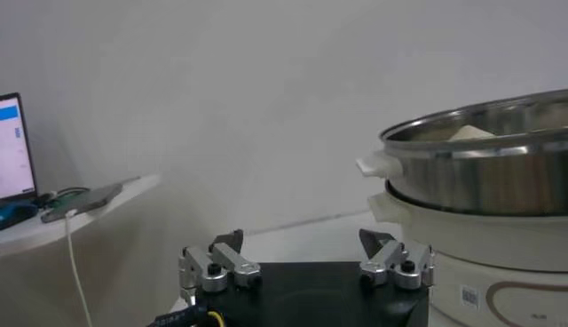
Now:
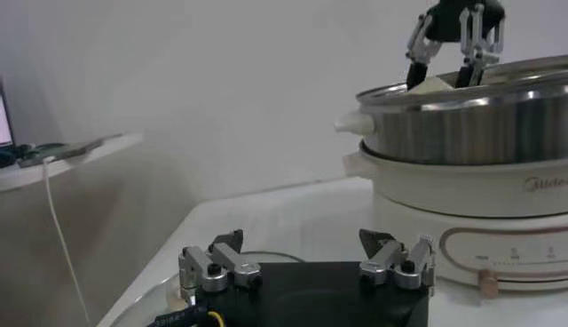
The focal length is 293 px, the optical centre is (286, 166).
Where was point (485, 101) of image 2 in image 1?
[523, 150]
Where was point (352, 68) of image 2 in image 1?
[366, 101]
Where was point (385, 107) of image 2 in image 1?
[413, 151]
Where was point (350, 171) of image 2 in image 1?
[379, 216]
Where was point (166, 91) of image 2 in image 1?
[182, 131]
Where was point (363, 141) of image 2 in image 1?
[389, 182]
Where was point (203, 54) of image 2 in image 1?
[218, 95]
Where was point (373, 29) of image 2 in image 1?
[385, 63]
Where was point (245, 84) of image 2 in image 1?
[260, 122]
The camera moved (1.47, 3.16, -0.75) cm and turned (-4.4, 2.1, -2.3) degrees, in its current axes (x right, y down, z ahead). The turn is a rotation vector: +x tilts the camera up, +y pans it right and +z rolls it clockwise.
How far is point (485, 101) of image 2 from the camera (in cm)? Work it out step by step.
Match in image 1: (523, 150)
Lens distortion: small
With the camera's turn undone = (523, 150) rotated by (4.4, -2.1, 2.3) degrees = (508, 137)
Parallax in y = 137 - 101 = 36 px
Pixels from centre = 137 - 166 = -29 px
Depth = (focal length * move down - pixels from centre * move ahead) / parallax = (293 * 3.16 - (-29) * (-0.75)) / 36 = (925.88 - 21.75) / 36 = 904.13 / 36 = 25.1 cm
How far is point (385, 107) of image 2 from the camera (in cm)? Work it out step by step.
Match in image 1: (413, 151)
Lens distortion: small
With the camera's turn undone = (413, 151) rotated by (4.4, -2.1, 2.3) degrees = (402, 134)
Parallax in y = 134 - 107 = 27 px
Pixels from centre = 134 - 166 = -32 px
Depth = (focal length * move down - pixels from centre * move ahead) / parallax = (293 * 3.16 - (-32) * (-0.75)) / 27 = (925.88 - 24) / 27 = 901.88 / 27 = 33.4 cm
